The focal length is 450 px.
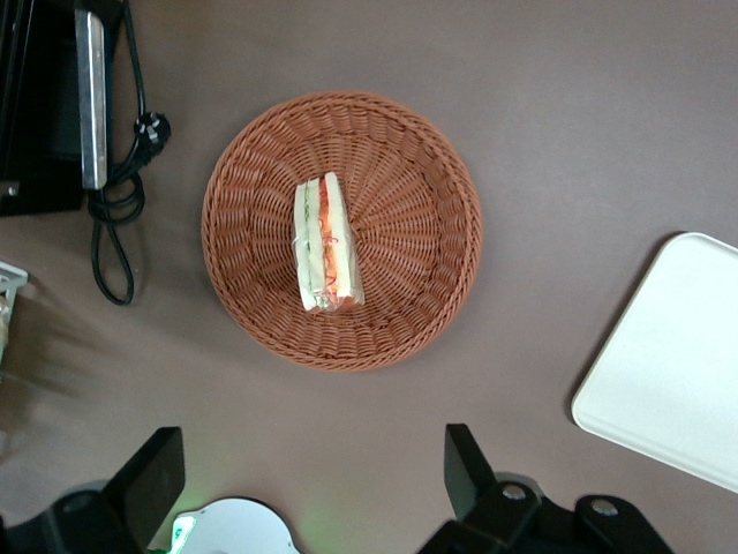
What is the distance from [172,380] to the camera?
0.574m

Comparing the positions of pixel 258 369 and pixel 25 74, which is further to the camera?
pixel 258 369

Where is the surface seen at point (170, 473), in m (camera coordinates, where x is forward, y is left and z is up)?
(0.135, 0.061, -0.058)

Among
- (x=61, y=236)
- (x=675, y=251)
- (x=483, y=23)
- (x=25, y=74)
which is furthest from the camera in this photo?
(x=61, y=236)

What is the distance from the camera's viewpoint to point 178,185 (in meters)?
0.514

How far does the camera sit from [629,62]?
0.461 metres

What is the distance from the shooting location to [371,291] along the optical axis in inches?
20.27

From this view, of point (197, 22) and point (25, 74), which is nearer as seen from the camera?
point (25, 74)

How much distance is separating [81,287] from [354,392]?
1.194ft

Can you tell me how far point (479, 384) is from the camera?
0.554 metres

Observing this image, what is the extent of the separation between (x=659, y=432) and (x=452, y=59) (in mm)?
509

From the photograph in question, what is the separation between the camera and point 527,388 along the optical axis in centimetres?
55.2

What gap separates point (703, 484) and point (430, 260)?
0.460 metres

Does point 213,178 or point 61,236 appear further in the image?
point 61,236

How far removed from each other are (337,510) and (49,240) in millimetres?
504

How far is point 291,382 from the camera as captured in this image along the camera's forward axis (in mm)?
566

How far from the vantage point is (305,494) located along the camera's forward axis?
60.3 cm

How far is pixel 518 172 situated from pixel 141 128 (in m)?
0.410

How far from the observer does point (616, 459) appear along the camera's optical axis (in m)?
0.567

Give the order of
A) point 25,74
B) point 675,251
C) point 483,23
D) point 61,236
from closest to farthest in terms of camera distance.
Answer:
point 25,74 → point 483,23 → point 675,251 → point 61,236

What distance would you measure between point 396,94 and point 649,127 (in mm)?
274

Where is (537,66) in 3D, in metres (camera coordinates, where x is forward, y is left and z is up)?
(0.467, -0.174, 0.227)

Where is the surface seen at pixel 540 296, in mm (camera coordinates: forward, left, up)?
(524, -197, -15)
